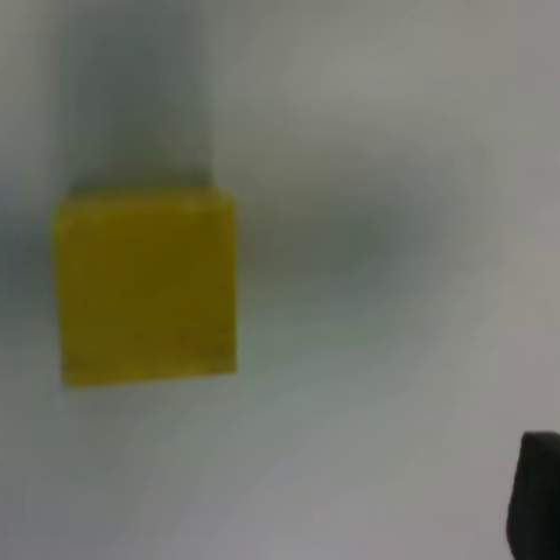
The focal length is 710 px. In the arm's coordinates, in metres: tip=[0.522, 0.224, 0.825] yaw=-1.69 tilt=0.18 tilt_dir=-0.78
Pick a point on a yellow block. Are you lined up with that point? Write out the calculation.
Yellow block: at (146, 296)
Where the gripper would land: (217, 366)
Offset right in the picture ≈ -0.016 m
Offset up in the picture ≈ 0.017 m
Picture right, in the arm's axes = (cos(yaw), sin(yaw)) = (cos(-1.69), sin(-1.69)) = (-0.119, -0.993)
Picture up, in the arm's axes = (-sin(yaw), cos(yaw)) = (0.993, -0.119)
Move = offset right * picture right + offset up * picture up = -0.016 * (-0.119, -0.993) + 0.017 * (0.993, -0.119) = (0.019, 0.014) m
Goal = tip + move = (0.522, 0.224) + (0.019, 0.014) = (0.541, 0.238) m
Distance to move = sqrt(0.019^2 + 0.014^2) = 0.024 m
Lined up (within 0.02 m)? 0.024 >= 0.02, so no
